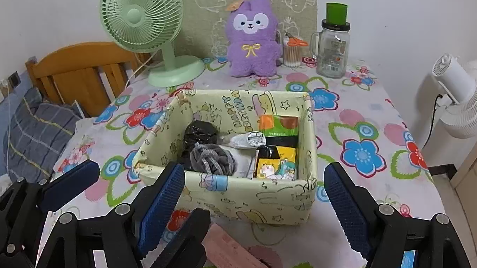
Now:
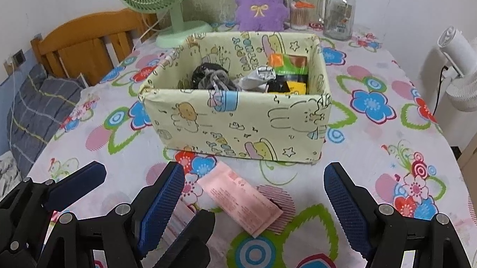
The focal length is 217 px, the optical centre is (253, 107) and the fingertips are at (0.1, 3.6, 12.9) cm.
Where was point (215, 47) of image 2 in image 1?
[206, 105]
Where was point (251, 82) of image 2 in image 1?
[242, 149]
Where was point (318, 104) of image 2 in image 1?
[304, 188]
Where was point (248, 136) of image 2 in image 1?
[239, 207]
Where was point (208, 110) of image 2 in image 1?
[200, 189]
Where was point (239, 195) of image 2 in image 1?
[233, 257]
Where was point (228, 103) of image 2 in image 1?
[219, 186]
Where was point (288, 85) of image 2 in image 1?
[278, 151]
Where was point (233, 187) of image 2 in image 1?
[226, 249]
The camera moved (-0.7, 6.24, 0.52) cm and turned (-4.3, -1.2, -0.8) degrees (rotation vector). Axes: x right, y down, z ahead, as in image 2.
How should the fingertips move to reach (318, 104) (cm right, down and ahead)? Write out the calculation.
In image 1: (304, 188)
Lens distortion: too large to triangulate
Depth by eye ≈ 17.9 cm
Right of the camera ≈ 5.6 cm
Down from the camera ≈ -0.3 cm
From the fingertips = (right, down, depth) - fingertips = (5.6, -0.3, 17.9) - (0.1, 3.6, 12.9) = (5.5, -3.9, 5.0) cm
If I closed now, would that point be between the fingertips? no
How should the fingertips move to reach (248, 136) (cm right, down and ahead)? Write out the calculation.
In image 1: (239, 207)
Lens distortion: too large to triangulate
Depth by eye ≈ 21.7 cm
Right of the camera = (x - centre x) × depth / focal length = (248 - 253) × 21.7 / 217 = -0.5 cm
Down from the camera = (y - centre y) × depth / focal length = (136 - 107) × 21.7 / 217 = 2.9 cm
From the fingertips = (right, down, depth) - fingertips = (-0.5, 2.9, 21.7) - (0.1, 3.6, 12.9) = (-0.6, -0.7, 8.8) cm
If I closed now, would that point be between the fingertips? no
